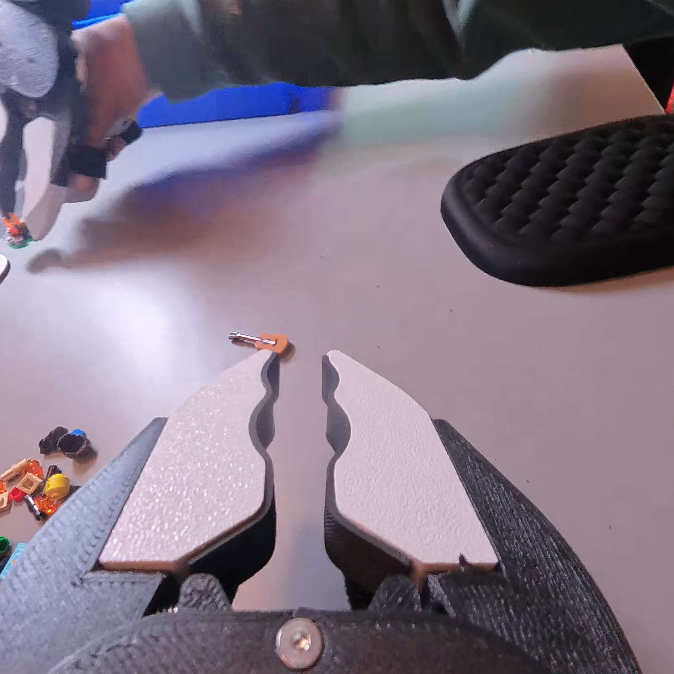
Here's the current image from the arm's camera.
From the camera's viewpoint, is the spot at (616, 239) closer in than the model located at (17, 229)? Yes
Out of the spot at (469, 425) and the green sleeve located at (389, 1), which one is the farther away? The green sleeve located at (389, 1)
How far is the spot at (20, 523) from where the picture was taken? About 16.4 cm
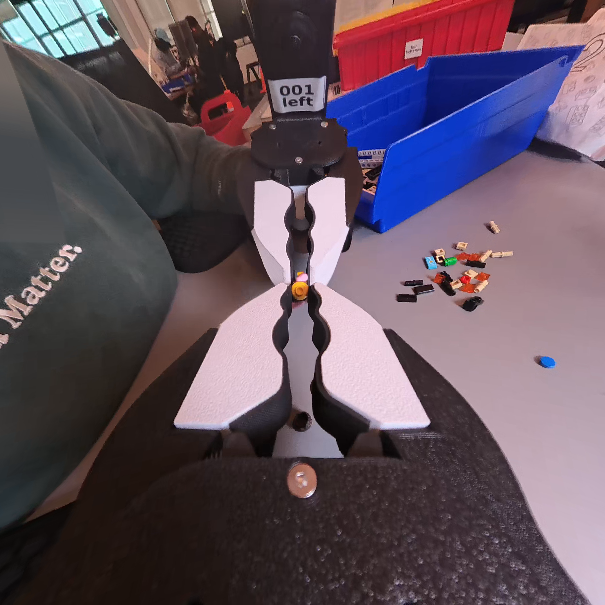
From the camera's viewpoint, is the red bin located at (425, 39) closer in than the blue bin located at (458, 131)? No
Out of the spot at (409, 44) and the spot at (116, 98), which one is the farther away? The spot at (409, 44)
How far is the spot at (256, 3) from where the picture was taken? About 12.5 cm
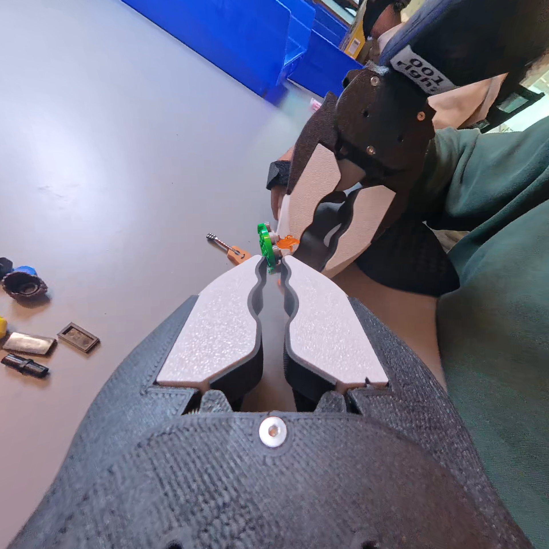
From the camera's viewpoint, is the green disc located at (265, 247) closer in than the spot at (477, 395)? Yes
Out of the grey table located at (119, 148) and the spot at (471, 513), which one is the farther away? The grey table located at (119, 148)
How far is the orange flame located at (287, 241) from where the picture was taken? About 14.0 cm
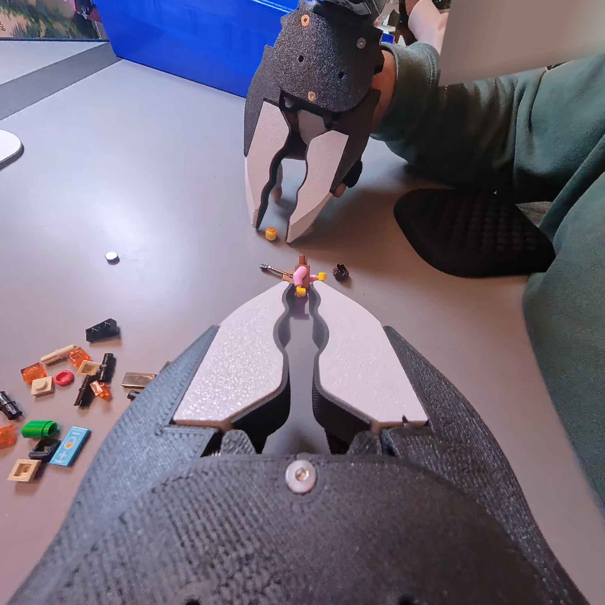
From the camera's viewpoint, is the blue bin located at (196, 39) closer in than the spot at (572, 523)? No
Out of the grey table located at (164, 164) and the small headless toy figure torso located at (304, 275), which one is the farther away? The grey table
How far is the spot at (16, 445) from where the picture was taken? About 12.1 cm
